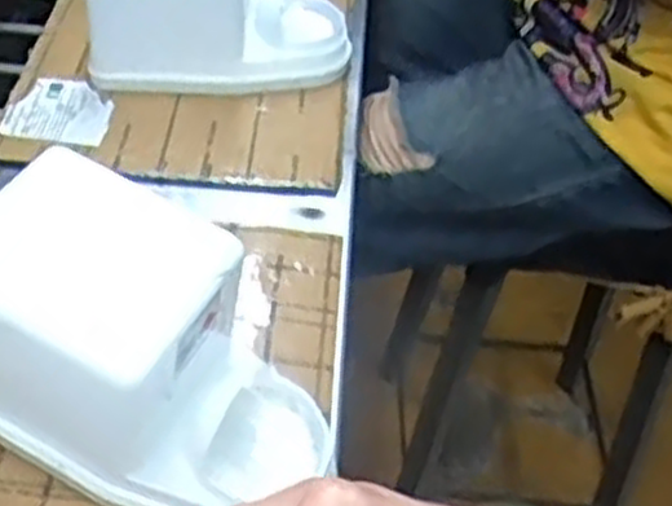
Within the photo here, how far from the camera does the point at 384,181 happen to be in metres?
0.886

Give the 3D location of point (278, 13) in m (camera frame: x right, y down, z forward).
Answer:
(-0.043, -0.176, 0.711)

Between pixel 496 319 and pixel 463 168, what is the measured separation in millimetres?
935

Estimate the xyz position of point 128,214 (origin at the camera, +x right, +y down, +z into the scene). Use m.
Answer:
(-0.094, -0.018, 0.434)

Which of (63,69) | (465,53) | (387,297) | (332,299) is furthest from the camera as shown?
(387,297)

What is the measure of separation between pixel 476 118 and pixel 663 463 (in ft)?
2.695

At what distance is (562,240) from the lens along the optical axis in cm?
93.0

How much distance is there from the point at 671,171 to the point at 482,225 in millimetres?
170

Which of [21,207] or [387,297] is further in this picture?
[387,297]

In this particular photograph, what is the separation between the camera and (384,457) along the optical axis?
62.65 inches

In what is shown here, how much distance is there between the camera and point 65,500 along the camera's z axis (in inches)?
17.90

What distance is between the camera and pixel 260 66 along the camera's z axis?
70.9cm

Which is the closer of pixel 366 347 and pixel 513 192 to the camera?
pixel 513 192

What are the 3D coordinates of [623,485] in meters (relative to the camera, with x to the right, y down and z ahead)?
(0.404, 0.328, 1.389)

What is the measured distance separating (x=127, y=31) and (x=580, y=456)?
3.305ft

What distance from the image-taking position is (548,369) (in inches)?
62.57

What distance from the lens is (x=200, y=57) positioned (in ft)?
2.273

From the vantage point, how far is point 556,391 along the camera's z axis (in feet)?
5.107

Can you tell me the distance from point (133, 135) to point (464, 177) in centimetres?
32.3

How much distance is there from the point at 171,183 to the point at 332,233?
0.115 meters

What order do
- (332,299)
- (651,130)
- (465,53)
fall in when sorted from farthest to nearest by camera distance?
1. (465,53)
2. (651,130)
3. (332,299)

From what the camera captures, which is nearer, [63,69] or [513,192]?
[63,69]

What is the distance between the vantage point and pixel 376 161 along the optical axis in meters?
0.888
